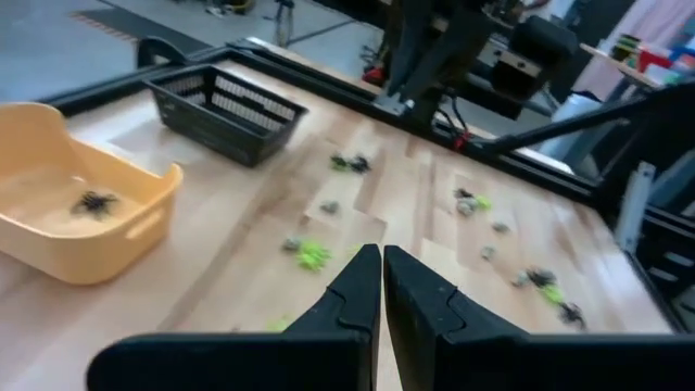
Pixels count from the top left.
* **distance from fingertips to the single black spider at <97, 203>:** 284 mm.
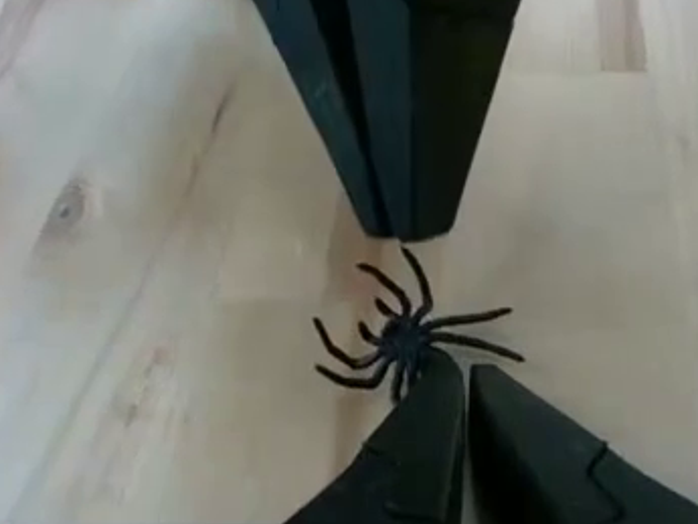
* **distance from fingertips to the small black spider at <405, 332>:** 16 mm.
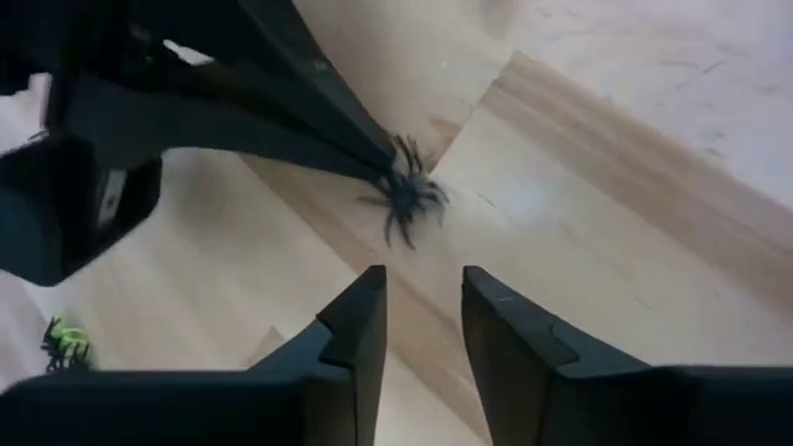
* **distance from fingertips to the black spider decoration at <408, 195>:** 34 mm.
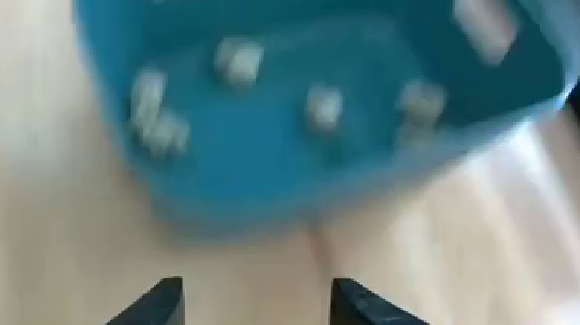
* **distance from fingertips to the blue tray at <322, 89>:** 138 mm.
